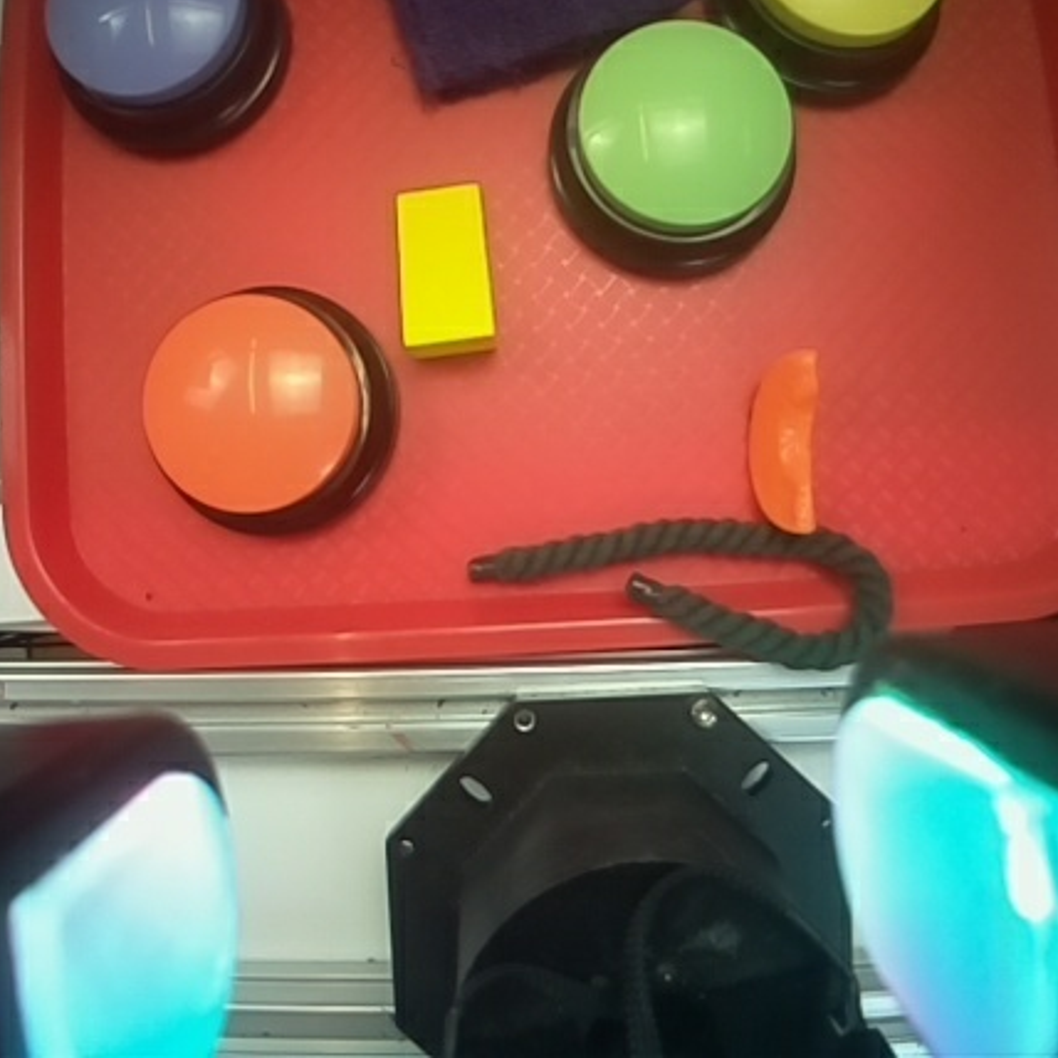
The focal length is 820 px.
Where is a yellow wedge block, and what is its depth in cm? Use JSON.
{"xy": [443, 268], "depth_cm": 27.4}
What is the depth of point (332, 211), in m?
0.29
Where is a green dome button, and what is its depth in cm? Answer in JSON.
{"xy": [678, 134], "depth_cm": 25.3}
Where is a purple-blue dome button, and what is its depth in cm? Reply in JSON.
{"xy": [156, 21], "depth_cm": 26.1}
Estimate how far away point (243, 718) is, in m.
0.28
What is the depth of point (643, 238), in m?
0.27
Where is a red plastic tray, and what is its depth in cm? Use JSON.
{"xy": [532, 599], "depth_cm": 27.8}
